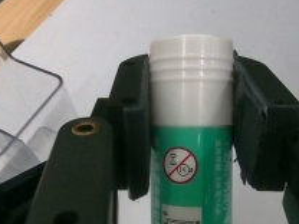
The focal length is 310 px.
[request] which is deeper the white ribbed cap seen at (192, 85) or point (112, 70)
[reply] Point (112, 70) sits farther back.
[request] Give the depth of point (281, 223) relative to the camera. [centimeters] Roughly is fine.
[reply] Close to 21 cm.
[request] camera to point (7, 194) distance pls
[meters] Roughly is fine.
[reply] Maybe 0.07 m.
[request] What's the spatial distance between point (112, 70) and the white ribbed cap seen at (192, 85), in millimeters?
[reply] It comes to 223 mm.
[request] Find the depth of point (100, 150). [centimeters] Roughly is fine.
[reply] Estimated at 7 cm.
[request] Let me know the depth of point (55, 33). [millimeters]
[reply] Depth: 350 mm.
